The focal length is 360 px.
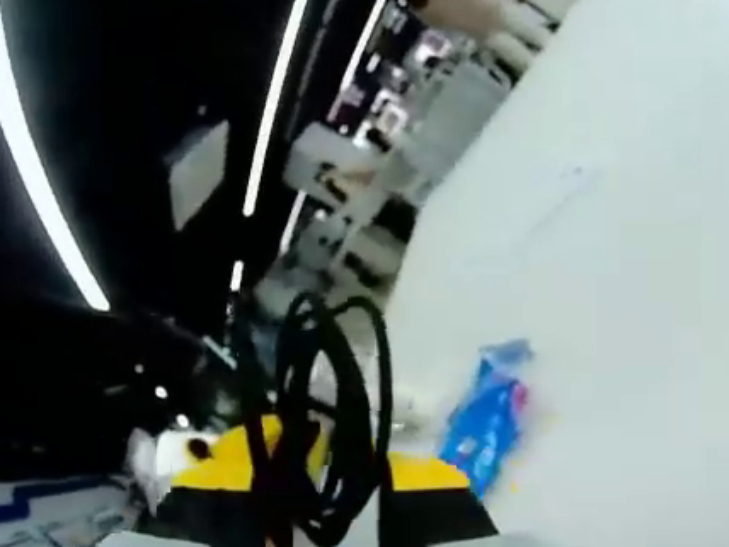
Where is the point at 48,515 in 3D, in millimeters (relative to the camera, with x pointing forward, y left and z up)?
(1747, 2803, -2237)

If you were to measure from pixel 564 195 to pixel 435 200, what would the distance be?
75.0 centimetres

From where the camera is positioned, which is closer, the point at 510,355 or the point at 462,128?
the point at 510,355

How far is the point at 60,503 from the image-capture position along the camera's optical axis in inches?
81.54

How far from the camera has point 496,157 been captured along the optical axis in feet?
2.52

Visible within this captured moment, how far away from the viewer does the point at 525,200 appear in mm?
539

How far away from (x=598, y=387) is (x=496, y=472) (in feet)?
0.40

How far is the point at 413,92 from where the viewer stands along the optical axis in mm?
3328

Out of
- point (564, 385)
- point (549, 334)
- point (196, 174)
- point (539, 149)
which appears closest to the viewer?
point (564, 385)

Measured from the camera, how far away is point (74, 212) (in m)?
2.31

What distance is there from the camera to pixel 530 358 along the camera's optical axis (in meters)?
0.33

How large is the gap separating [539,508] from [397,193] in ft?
10.68

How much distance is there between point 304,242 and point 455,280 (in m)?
4.57

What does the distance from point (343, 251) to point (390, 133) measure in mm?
2028

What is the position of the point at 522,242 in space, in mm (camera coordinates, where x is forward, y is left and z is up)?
(494, -232, 46)

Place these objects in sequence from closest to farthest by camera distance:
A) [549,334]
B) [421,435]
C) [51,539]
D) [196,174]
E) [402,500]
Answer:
[402,500] → [549,334] → [421,435] → [51,539] → [196,174]

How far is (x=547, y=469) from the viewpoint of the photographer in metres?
0.24

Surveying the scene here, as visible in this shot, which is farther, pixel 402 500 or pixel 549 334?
pixel 549 334

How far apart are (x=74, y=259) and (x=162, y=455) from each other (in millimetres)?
2506

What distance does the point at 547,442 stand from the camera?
259 mm

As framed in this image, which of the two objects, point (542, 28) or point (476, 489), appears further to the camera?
point (542, 28)

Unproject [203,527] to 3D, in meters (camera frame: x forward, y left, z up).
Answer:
(0.054, 0.031, -0.051)

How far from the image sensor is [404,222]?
3642mm
